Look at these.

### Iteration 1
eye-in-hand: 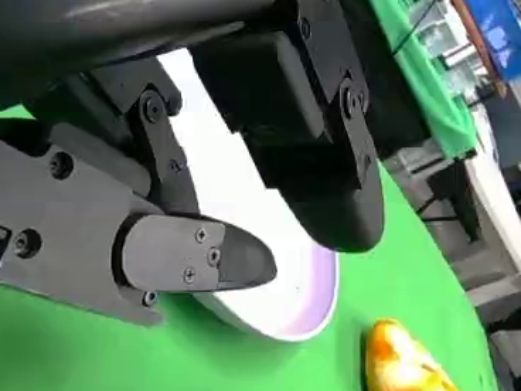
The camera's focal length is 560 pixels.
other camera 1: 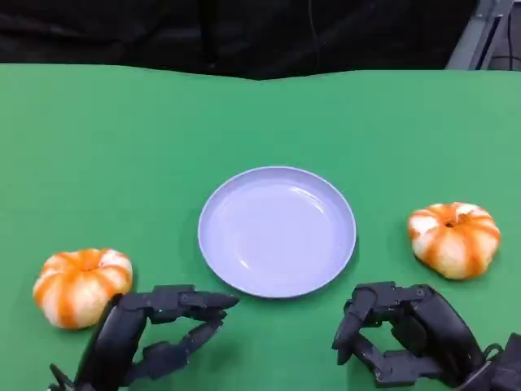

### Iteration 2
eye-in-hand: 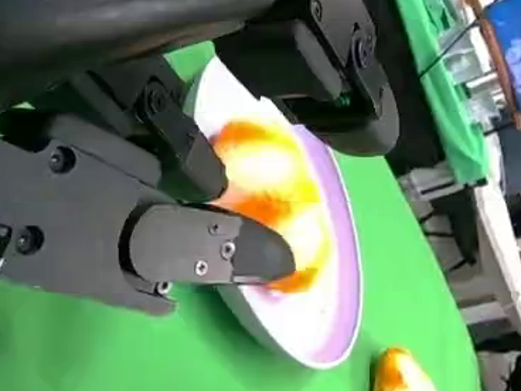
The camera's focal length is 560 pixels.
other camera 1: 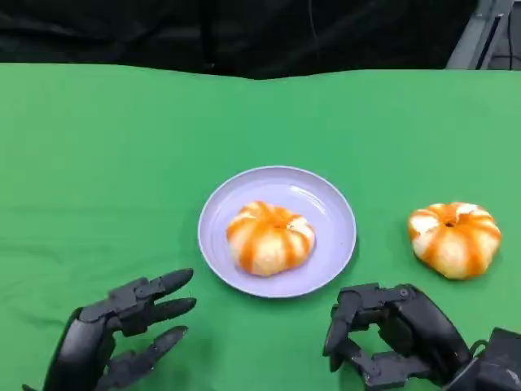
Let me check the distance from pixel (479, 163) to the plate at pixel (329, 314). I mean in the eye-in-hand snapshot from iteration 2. roughly 79.0cm
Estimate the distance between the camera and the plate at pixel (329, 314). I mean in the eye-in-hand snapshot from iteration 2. roughly 37.5cm
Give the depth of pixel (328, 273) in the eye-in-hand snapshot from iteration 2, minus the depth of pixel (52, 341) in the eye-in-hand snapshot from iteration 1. 20.0cm
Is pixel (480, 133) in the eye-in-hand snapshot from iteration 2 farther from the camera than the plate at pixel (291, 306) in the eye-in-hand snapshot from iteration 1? yes
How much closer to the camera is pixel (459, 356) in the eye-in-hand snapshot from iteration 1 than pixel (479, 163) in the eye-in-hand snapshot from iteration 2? 43.1cm
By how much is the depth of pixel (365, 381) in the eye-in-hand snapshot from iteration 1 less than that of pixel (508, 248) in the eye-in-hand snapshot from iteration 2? 100.6cm
